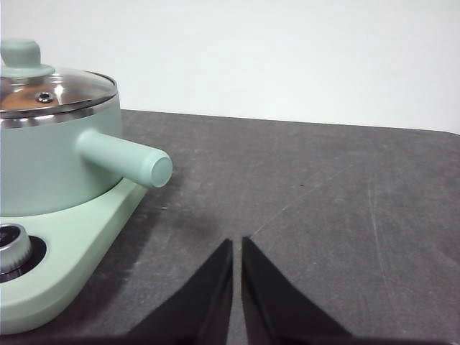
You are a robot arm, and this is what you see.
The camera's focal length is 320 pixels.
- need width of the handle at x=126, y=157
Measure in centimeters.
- 2.8 centimeters
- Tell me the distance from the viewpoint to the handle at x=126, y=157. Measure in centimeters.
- 25.2 centimeters
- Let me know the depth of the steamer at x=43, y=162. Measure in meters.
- 0.265 meters
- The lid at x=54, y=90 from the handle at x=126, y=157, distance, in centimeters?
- 9.3 centimeters
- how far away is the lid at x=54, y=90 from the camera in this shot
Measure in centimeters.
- 27.5 centimeters
